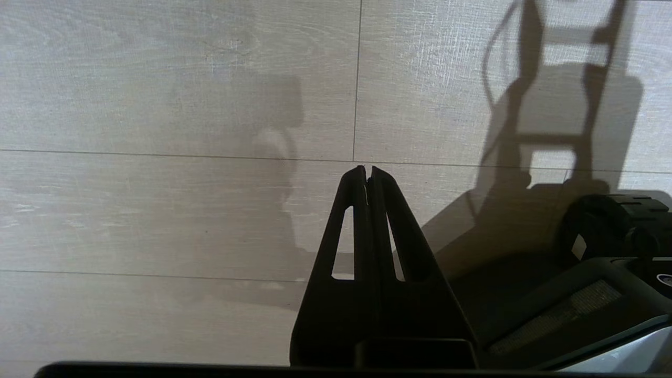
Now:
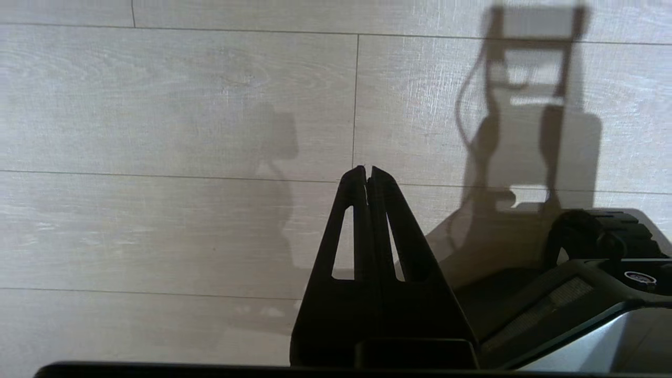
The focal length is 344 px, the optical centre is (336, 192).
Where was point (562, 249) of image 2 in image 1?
[579, 236]
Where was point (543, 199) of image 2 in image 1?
[561, 180]
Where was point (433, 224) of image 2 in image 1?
[441, 205]
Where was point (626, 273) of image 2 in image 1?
[658, 276]
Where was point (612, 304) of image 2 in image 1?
[648, 318]
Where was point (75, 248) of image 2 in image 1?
[59, 230]
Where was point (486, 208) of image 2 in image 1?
[499, 189]
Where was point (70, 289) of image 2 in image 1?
[58, 271]
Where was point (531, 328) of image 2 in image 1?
[549, 334]
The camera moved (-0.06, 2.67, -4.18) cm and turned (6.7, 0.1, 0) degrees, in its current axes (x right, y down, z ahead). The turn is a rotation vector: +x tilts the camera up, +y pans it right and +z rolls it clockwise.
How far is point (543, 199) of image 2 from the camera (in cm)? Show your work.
In image 1: (561, 180)
Lens distortion: small
Without the rotation = (561, 180) rotated by (-6.7, -0.1, 0) degrees = (561, 220)
Disparity in y = 220 - 199 = 21 px
Pixels from centre = 220 - 192 = 28 px
Depth = (focal length * move down - pixels from centre * move ahead) / disparity = (344 * 2.67 - 28 * (-4.18)) / 21 = (918.48 - (-117.04)) / 21 = 1035.52 / 21 = 49.3 cm
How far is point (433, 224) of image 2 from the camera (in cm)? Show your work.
In image 1: (441, 205)
Lens distortion: small
Without the rotation = (441, 205) rotated by (-6.7, -0.1, 0) degrees = (442, 246)
Disparity in y = 246 - 224 = 22 px
Pixels from centre = 246 - 192 = 54 px
Depth = (focal length * move down - pixels from centre * move ahead) / disparity = (344 * 2.67 - 54 * (-4.18)) / 22 = (918.48 - (-225.72)) / 22 = 1144.2 / 22 = 52.0 cm
